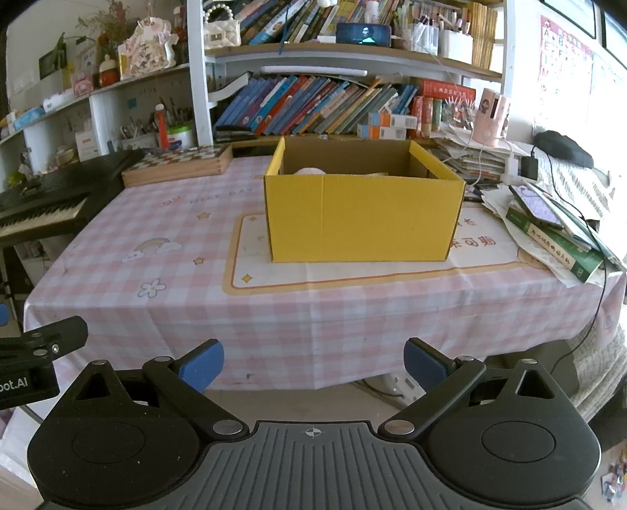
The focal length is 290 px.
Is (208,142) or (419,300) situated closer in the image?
(419,300)

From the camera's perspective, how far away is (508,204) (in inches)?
20.27

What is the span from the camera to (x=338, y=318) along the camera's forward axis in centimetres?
34.0

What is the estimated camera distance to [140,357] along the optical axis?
0.365m

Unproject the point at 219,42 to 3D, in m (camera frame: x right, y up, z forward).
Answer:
(-0.258, 0.618, 0.579)

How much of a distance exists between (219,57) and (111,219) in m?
0.539

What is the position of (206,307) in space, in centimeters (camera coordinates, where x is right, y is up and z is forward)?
(-12.5, -4.1, 31.9)

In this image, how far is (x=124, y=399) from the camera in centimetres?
5.6

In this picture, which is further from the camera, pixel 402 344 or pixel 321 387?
pixel 321 387

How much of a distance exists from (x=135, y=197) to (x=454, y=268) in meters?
0.677

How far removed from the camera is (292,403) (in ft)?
3.176

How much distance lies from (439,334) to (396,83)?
0.817 metres

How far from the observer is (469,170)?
659mm

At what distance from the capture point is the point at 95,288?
0.333 meters

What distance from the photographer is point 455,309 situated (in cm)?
35.7

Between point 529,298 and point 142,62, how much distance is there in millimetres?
1033

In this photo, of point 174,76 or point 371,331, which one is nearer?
point 371,331

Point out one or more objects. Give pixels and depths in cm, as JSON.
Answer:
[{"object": "phone", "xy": [537, 206], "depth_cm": 43.5}]
